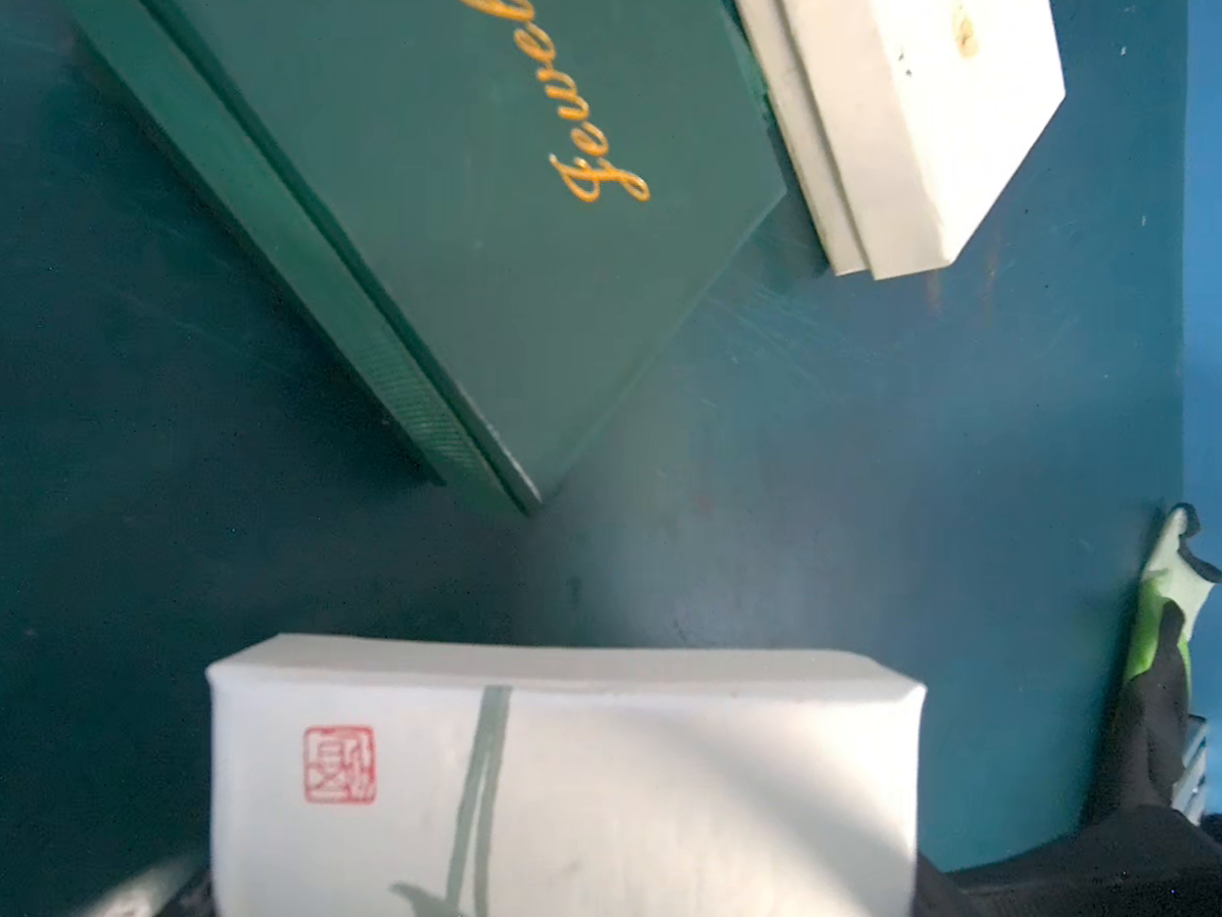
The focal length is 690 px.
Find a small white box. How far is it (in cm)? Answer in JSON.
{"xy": [598, 841], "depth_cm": 7.9}
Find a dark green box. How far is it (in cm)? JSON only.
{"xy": [401, 15], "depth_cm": 8.3}
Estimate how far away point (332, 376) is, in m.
0.116
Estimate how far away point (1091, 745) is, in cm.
36.8
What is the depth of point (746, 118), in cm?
12.3
